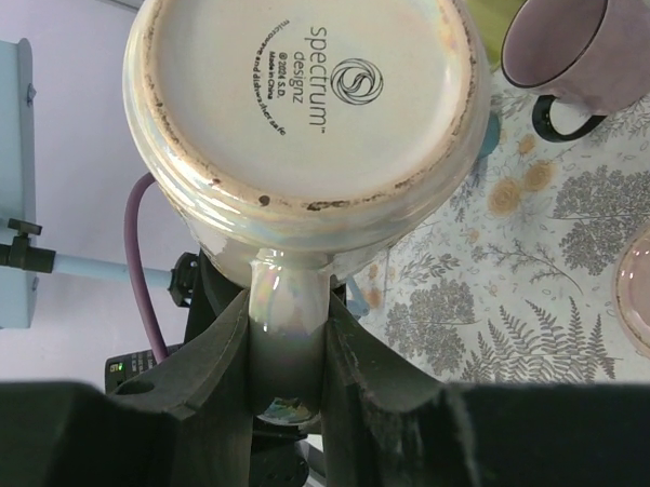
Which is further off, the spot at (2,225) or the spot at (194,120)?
the spot at (2,225)
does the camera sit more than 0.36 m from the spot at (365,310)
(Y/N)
Y
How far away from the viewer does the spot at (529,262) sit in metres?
0.445 m
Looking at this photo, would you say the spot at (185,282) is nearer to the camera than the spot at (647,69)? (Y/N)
N
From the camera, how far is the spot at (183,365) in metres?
0.085 m
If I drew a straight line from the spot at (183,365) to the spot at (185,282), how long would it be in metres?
0.424 m
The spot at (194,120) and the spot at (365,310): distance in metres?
0.523 m
